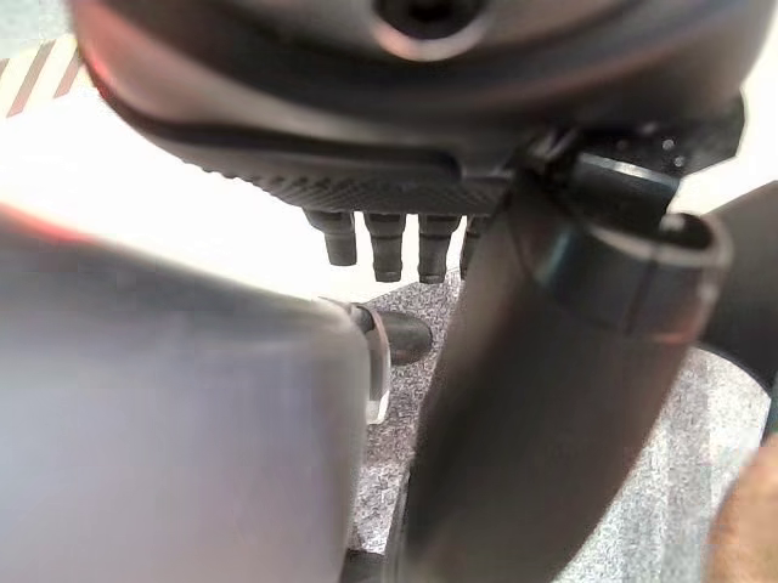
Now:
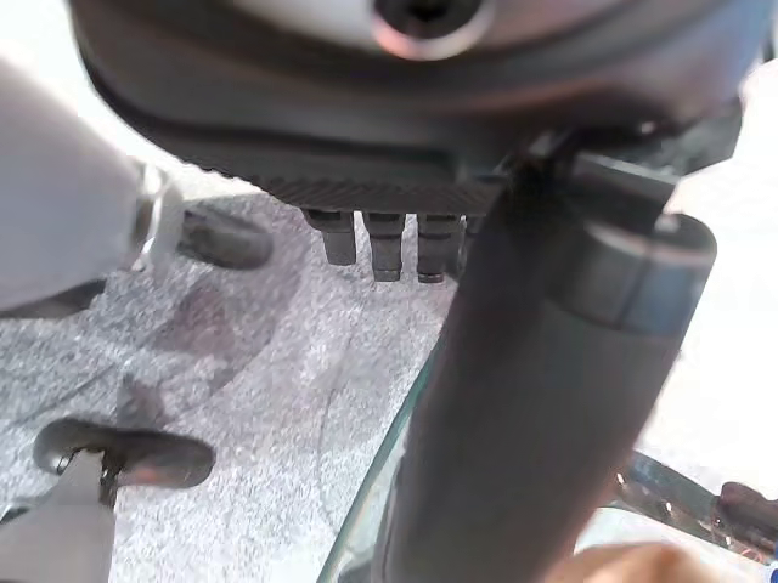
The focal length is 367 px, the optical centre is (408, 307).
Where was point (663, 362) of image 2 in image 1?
on the gripper
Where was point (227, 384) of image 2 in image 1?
hidden
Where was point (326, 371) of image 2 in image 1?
hidden
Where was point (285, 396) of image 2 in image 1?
hidden
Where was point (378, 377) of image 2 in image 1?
hidden
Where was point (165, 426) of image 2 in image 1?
[360, 539]
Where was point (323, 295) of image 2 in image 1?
hidden
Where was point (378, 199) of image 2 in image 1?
on the gripper
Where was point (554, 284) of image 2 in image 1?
on the gripper
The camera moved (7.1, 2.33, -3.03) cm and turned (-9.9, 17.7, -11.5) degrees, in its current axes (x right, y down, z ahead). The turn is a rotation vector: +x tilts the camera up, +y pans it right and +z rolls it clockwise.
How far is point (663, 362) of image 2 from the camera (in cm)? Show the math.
In image 1: it moves with the camera, so can't triangulate
Depth by eye: about 6.1 cm
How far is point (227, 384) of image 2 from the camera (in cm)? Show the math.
In image 1: hidden, so can't triangulate
Depth by eye: about 53.3 cm
